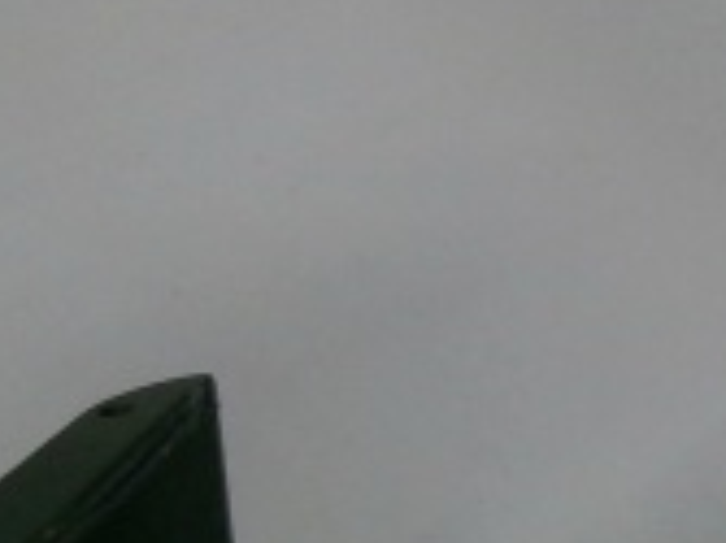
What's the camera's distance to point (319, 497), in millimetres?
137mm
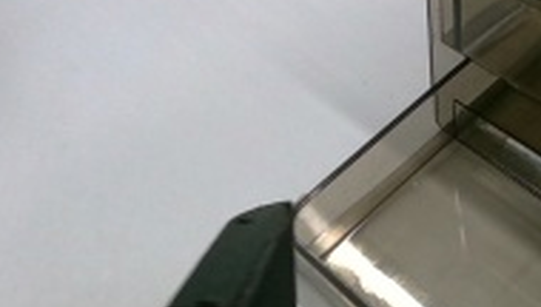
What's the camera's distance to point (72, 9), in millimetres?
297mm
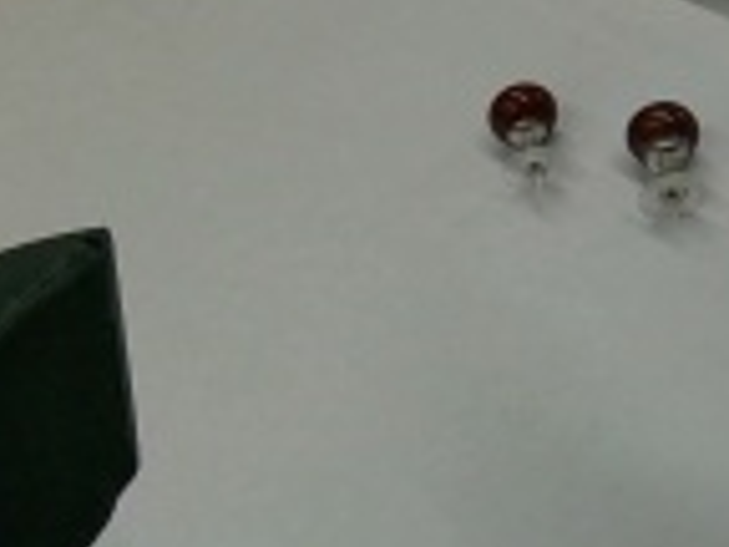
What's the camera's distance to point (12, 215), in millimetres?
199mm
